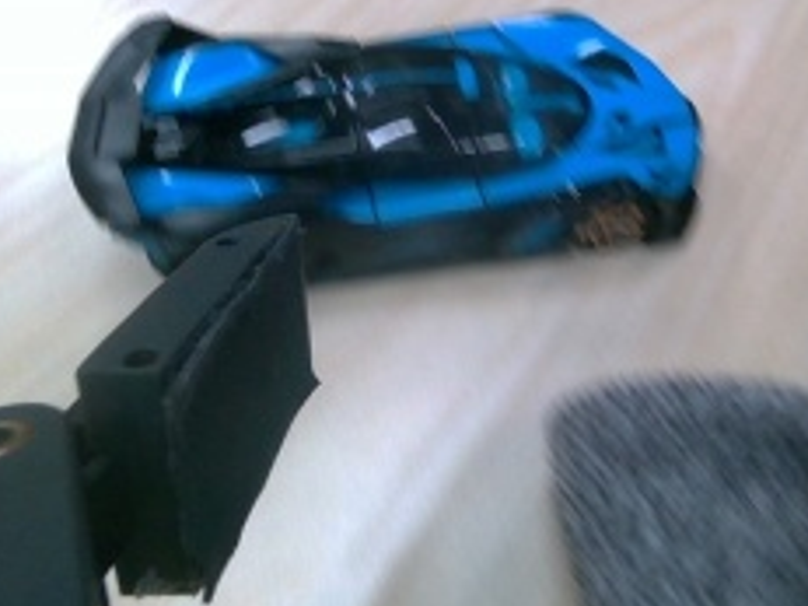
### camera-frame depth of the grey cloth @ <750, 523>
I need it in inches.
Roughly 5.8 in from the viewpoint.

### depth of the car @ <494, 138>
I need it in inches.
Roughly 7.1 in from the viewpoint.

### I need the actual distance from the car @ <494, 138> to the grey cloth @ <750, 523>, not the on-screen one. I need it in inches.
It comes to 3.9 in.

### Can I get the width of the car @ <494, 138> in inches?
Around 2.2 in across.

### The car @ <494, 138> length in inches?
I'd say 5.8 in.

